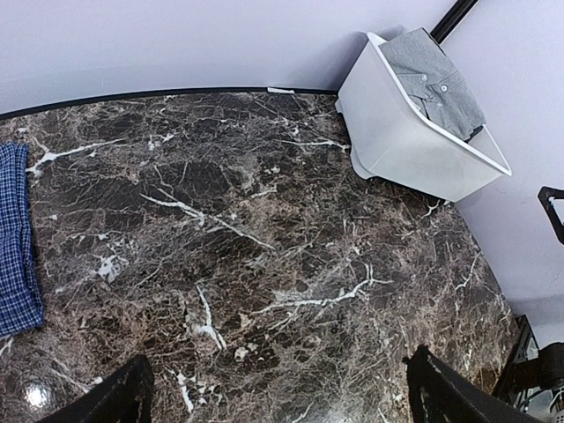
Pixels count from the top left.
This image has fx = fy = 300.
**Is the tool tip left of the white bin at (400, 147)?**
yep

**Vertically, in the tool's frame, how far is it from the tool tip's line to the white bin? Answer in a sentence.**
The white bin is 0.004 m up.

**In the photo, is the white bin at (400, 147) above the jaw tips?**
Yep.

